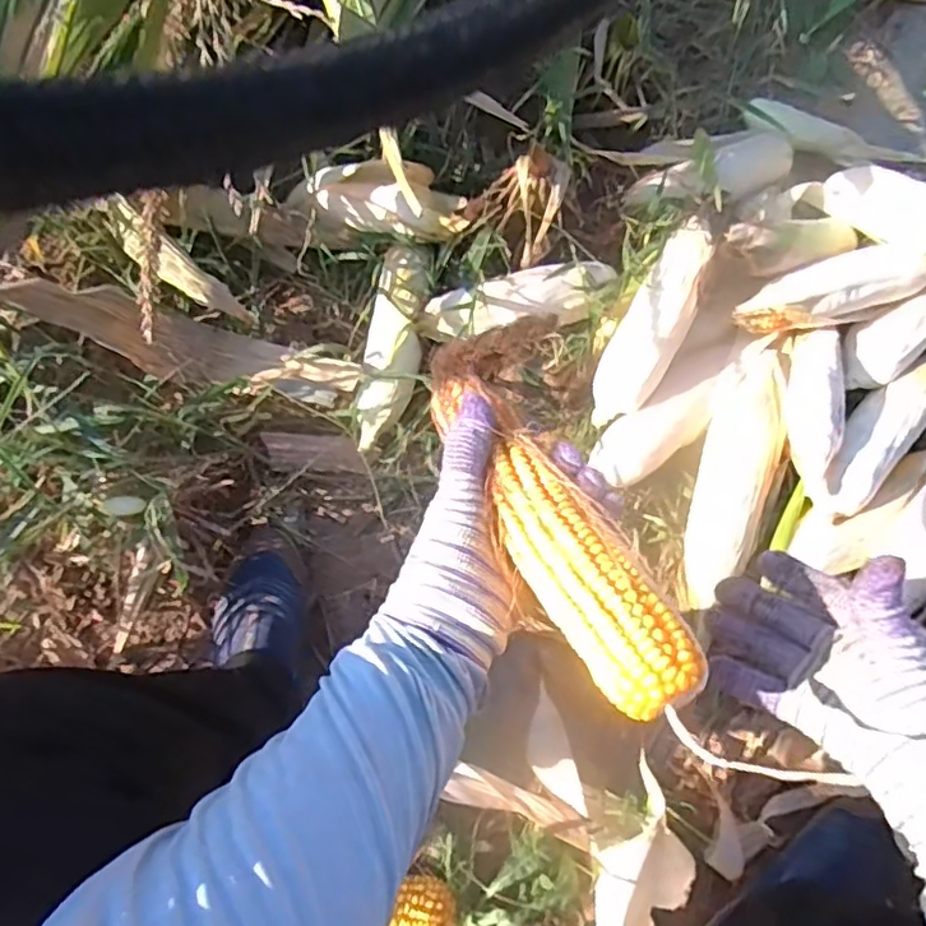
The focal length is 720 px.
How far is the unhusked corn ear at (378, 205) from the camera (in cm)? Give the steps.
Endpoints: (305, 190), (470, 220)
Real size ≈ 17.7 cm
Apparent size = √((470 − 305)² + (220 − 190)²) = 168 px
Depth = focal length × real size ÷ apparent size = 720 × 17.7 ÷ 168 = 75.9 cm
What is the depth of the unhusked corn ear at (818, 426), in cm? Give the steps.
Endpoints: (816, 329), (816, 502)
Real size ≈ 16.9 cm
Apparent size = 502 − 329 = 173 px
Depth = focal length × real size ÷ apparent size = 720 × 16.9 ÷ 173 = 70.3 cm
